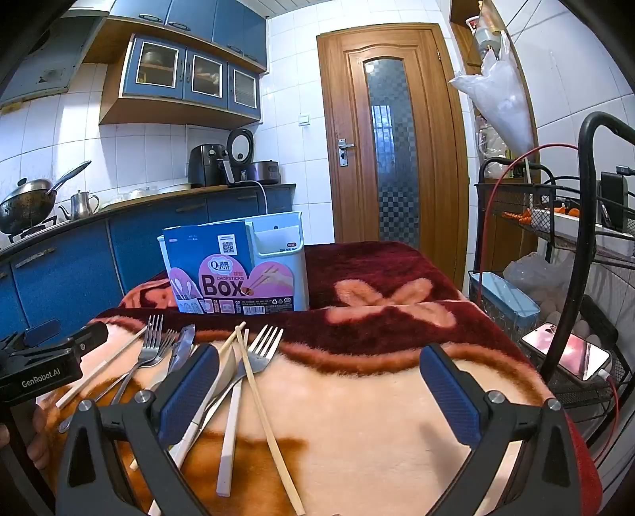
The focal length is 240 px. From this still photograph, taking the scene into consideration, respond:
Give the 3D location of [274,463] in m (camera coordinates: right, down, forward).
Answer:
(-0.025, 0.105, 0.105)

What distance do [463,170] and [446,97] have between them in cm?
47.5

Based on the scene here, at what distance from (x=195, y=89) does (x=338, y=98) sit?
869 mm

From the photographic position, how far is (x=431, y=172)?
123.2cm

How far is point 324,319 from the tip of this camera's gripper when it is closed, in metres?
0.129

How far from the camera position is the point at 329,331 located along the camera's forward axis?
23.6 cm

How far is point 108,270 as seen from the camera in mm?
558

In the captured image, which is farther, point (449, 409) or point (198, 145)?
point (198, 145)

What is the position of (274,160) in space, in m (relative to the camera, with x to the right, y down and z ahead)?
(-0.311, -0.819, 1.577)

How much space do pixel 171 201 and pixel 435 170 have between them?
1364 millimetres

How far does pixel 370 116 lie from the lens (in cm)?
122.8

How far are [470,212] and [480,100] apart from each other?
0.914m

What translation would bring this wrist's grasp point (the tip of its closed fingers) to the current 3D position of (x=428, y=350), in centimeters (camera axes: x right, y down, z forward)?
(4.9, -0.3, -3.0)

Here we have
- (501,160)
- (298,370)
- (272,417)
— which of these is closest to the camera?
(272,417)

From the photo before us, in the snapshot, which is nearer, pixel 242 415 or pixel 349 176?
pixel 242 415

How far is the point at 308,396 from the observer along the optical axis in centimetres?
15.8

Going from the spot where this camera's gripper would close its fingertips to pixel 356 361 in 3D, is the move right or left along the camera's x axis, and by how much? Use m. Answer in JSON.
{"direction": "right", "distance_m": 0.030}

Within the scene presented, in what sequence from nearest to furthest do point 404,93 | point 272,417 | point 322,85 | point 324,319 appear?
point 272,417
point 324,319
point 404,93
point 322,85

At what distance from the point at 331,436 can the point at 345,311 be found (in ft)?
0.511

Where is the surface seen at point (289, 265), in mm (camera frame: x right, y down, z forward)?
(-32, -12, 270)

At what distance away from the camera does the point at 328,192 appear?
1529 millimetres

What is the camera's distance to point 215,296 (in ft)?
0.901

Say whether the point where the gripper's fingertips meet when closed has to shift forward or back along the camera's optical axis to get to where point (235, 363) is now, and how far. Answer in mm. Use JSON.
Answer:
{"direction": "forward", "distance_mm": 48}

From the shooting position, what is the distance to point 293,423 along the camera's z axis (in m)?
0.135

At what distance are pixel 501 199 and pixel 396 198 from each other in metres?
1.071

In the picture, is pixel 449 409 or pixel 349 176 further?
pixel 349 176

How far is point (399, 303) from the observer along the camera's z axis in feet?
1.016
